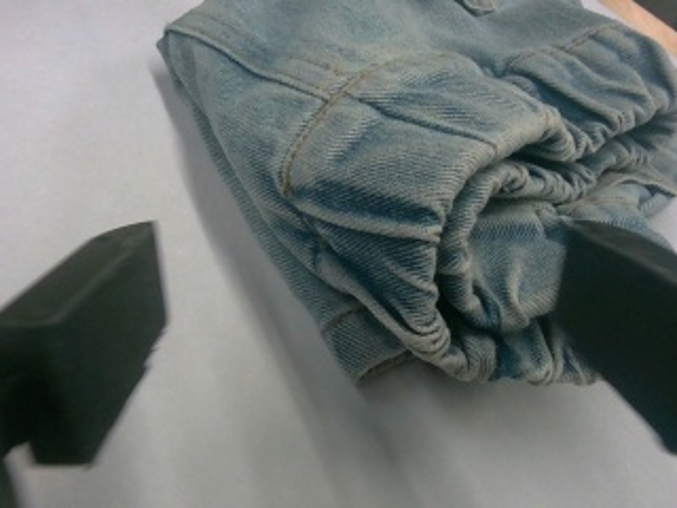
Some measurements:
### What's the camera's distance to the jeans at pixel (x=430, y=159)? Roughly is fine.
10 centimetres

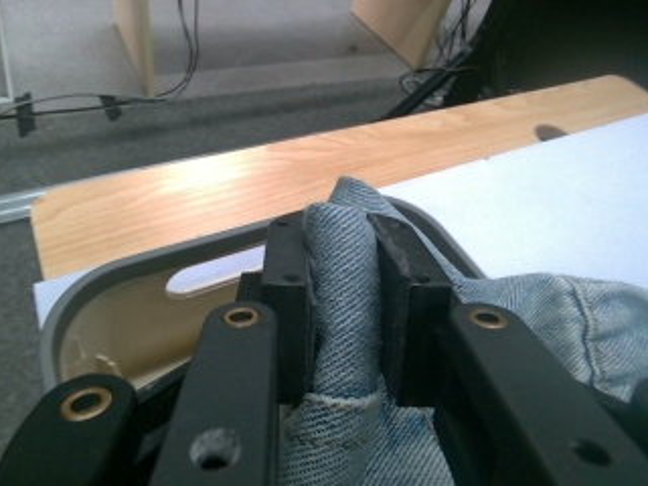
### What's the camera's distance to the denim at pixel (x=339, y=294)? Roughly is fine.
9 centimetres

